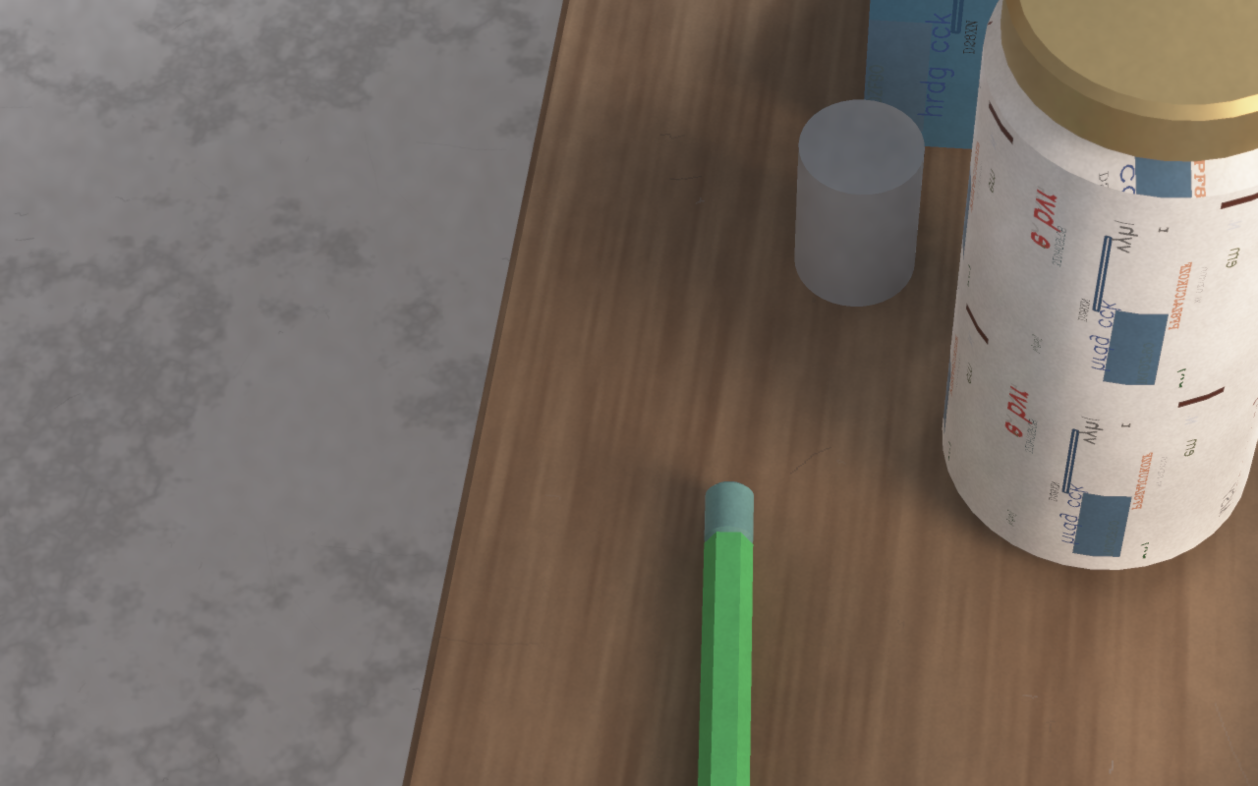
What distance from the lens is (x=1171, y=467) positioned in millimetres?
611

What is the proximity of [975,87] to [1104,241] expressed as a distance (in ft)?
0.501

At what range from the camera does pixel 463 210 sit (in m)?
1.889

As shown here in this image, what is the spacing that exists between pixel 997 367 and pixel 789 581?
2.90 inches

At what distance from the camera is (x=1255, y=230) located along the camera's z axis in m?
0.555

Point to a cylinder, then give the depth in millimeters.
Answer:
(858, 201), 662 millimeters

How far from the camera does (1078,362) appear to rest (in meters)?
0.586

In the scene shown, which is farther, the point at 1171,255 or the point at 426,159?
the point at 426,159

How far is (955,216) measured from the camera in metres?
0.707

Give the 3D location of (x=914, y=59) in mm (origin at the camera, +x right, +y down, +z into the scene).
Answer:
(66, -78, 695)

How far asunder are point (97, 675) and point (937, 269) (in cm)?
107.8

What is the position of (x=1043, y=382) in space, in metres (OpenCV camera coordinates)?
(0.083, -0.002, 0.596)

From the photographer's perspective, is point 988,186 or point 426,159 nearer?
point 988,186

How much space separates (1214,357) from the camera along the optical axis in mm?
584

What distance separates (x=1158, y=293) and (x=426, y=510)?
121.3 cm

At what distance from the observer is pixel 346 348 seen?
5.992ft

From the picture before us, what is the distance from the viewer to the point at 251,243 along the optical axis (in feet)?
6.159

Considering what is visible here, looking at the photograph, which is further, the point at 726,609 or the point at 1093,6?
the point at 726,609
